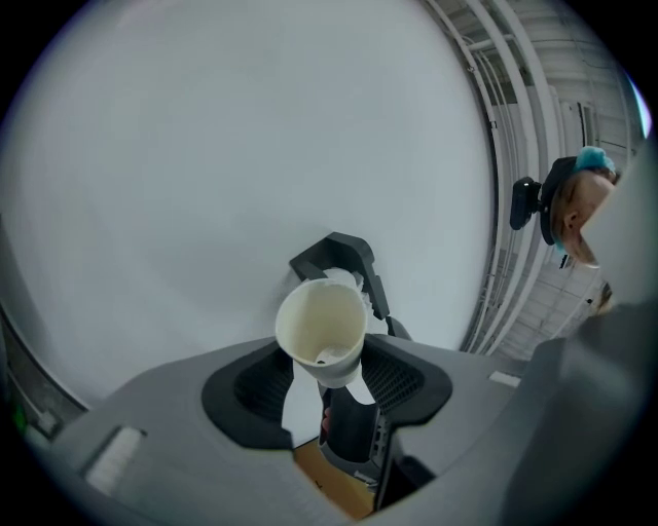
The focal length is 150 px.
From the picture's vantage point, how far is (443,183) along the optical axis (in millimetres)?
452

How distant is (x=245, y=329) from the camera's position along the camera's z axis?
262 millimetres

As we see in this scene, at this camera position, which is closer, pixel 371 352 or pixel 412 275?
pixel 371 352

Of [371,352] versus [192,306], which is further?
[192,306]

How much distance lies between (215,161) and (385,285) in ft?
1.507

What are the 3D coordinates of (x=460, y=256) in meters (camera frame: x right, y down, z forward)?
(0.712, -0.028, 0.696)

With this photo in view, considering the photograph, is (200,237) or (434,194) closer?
(200,237)

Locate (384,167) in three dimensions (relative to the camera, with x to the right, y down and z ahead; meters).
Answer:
(0.127, -0.215, 0.314)

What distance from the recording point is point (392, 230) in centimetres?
37.5

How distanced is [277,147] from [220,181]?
105 mm

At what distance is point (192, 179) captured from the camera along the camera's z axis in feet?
0.562

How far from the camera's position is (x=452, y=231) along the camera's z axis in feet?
1.872

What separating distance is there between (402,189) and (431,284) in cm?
42.7

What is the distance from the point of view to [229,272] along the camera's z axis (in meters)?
0.230

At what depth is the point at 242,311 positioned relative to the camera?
9.95 inches

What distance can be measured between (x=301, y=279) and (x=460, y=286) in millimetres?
1083

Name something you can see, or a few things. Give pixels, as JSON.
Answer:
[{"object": "bare cardboard tube", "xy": [321, 323]}]

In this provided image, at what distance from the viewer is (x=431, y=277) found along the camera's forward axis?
55.8cm
